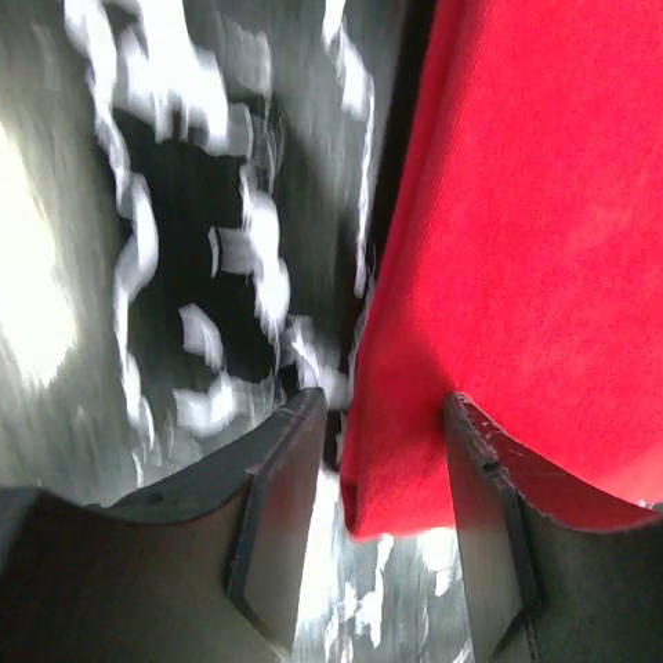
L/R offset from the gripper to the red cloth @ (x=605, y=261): 0.062 metres to the right.
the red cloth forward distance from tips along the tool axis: 0.030 metres.
